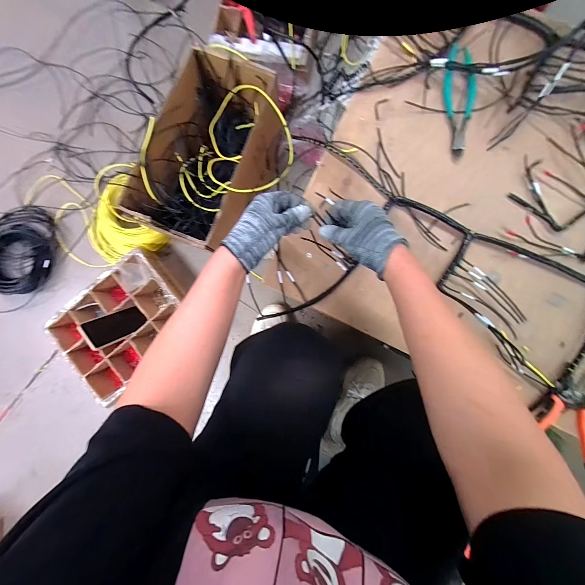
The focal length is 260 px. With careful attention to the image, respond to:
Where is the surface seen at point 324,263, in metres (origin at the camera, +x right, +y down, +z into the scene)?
(0.056, -0.051, 0.457)

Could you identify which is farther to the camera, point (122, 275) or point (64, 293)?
point (64, 293)

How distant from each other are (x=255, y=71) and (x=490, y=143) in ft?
1.591

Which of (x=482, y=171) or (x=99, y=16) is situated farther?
(x=99, y=16)

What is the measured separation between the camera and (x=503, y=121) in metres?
0.453

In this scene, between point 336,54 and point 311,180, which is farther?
point 336,54

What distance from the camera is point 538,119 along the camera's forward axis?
1.446ft

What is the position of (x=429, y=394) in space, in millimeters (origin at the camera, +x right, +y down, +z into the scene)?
(150, 111, 282)

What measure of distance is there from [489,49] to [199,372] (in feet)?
2.358

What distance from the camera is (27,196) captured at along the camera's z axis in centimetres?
80.4

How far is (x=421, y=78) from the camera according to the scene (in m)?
0.458

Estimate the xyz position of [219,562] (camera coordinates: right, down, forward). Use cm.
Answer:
(-4.8, 17.8, 17.0)

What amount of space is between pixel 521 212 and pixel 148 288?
2.654 feet

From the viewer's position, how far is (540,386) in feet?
1.391

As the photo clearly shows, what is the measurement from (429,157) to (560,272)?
0.959 feet

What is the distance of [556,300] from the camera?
0.432 metres

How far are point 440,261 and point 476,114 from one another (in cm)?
27.5

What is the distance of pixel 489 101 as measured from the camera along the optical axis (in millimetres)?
452

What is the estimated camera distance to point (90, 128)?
81.1cm

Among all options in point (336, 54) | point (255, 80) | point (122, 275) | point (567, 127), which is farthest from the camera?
point (336, 54)

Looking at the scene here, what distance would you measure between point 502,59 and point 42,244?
3.902 feet

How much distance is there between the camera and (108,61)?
79.8 cm

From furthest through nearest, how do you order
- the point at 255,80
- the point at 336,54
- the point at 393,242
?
the point at 336,54 > the point at 255,80 > the point at 393,242
